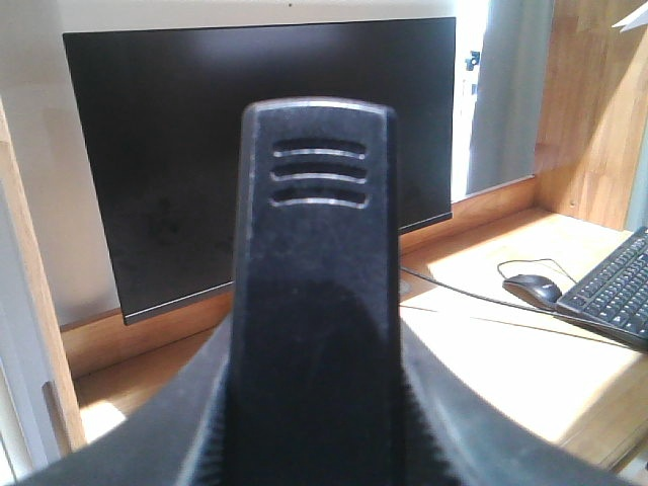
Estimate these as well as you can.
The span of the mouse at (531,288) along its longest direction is 8.2 centimetres.
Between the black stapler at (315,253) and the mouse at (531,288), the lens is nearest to the black stapler.
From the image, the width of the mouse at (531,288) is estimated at 4.9 centimetres.
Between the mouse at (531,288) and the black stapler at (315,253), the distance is 85.8 centimetres.
